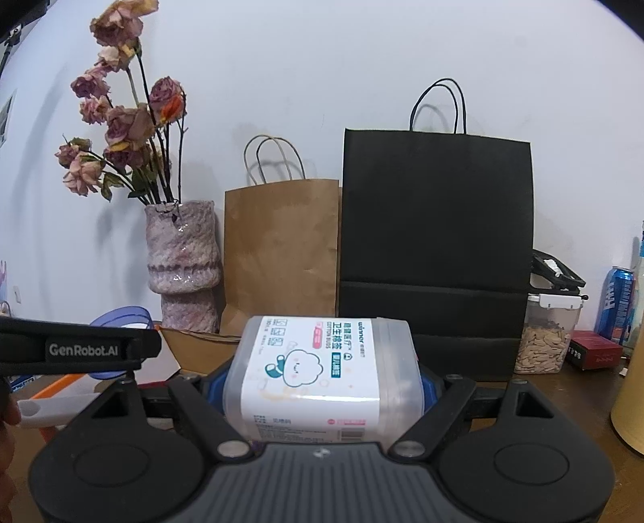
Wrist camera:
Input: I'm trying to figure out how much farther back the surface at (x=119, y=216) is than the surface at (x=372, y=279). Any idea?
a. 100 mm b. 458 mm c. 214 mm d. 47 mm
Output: c
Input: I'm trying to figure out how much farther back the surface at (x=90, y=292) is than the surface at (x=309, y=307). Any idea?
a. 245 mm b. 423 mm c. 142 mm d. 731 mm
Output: a
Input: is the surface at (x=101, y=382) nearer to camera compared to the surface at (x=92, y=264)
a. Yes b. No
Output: a
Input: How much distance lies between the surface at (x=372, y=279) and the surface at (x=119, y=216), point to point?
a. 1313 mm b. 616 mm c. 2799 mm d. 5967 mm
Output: b
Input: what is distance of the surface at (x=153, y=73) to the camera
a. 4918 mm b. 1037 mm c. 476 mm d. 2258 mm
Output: c
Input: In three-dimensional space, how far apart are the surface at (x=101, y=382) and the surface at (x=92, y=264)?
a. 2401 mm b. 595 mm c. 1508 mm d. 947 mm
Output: b
